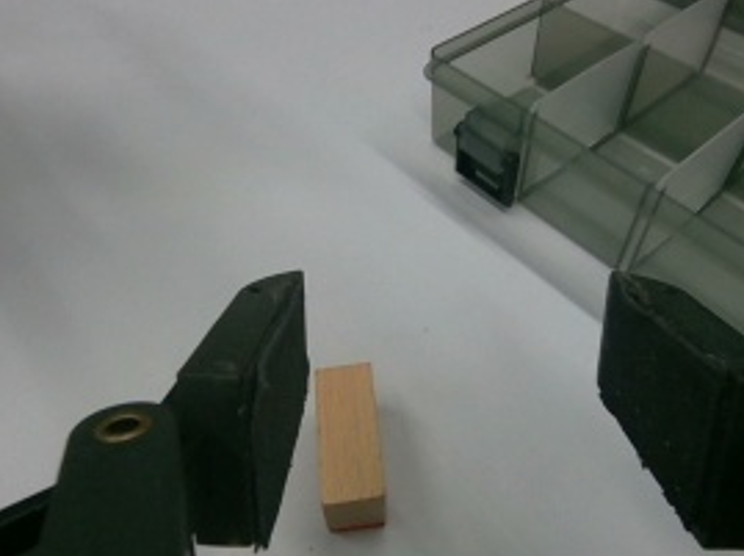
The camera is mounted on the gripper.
What's the grasp width for the small wooden block? Answer in a sentence.
The width across the small wooden block works out to 1.4 centimeters.
Work out which of the open grey compartment box and the small wooden block is closer to the camera. Answer in a sentence.
The nearer to the camera, of the open grey compartment box and the small wooden block, is the small wooden block.
How long does the small wooden block measure from end to end? Answer in a sentence.
The overall length of the small wooden block works out to 4.1 centimeters.
